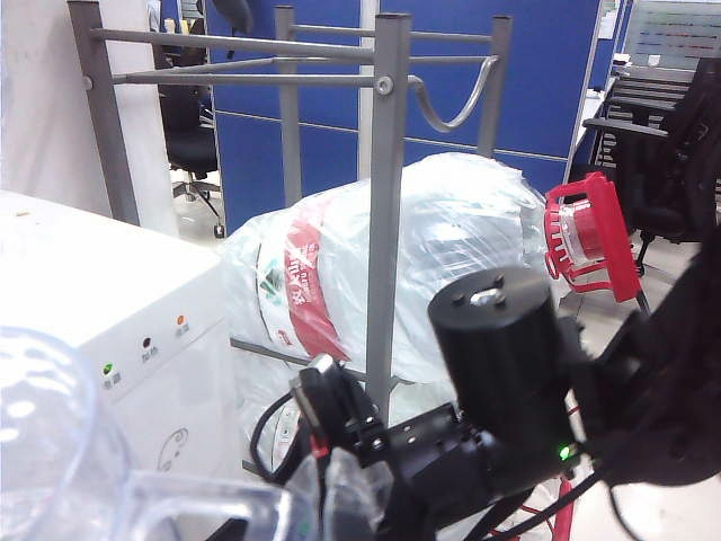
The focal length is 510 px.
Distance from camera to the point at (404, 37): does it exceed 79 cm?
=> Nope
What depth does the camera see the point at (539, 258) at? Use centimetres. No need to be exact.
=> Approximately 50 cm
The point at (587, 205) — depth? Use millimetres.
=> Approximately 479 mm
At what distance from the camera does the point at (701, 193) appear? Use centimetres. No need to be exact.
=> Approximately 168 cm
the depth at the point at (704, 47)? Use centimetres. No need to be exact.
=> Approximately 308 cm
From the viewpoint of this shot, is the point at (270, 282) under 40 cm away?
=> Nope
